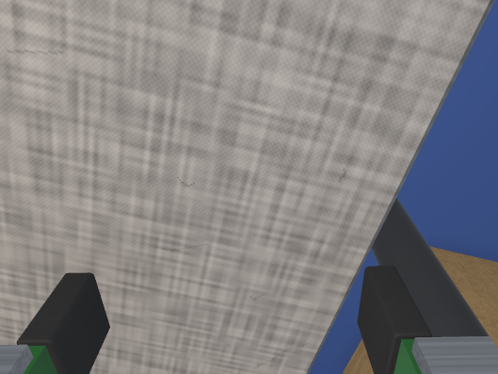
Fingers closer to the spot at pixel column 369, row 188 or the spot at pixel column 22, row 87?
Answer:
the spot at pixel column 369, row 188
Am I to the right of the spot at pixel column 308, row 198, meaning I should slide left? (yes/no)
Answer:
no
